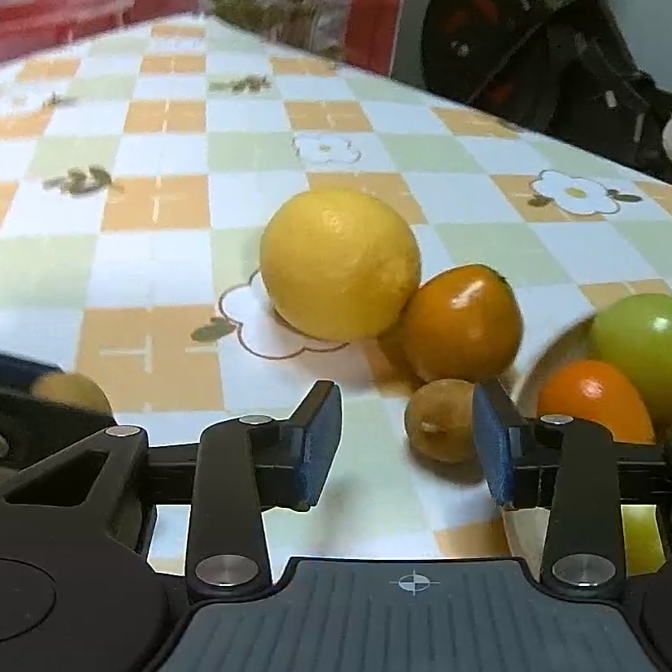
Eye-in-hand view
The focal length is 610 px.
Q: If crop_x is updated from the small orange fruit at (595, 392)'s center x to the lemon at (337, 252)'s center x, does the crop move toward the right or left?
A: left
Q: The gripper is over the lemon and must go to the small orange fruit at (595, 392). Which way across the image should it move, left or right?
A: right
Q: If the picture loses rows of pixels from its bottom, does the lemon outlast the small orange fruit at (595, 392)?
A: yes
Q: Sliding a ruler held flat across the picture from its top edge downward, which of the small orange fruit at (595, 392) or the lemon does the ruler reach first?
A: the lemon
